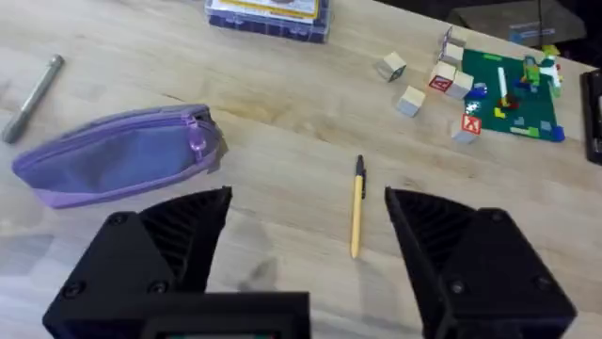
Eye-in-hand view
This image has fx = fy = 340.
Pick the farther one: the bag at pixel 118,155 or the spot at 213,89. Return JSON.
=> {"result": "spot at 213,89"}
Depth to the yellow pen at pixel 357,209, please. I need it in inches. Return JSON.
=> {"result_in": 18.3}
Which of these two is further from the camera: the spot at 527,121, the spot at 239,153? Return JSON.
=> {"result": "spot at 527,121"}
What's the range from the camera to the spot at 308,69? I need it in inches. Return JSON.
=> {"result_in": 21.9}
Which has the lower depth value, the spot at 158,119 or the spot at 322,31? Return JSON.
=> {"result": "spot at 158,119"}
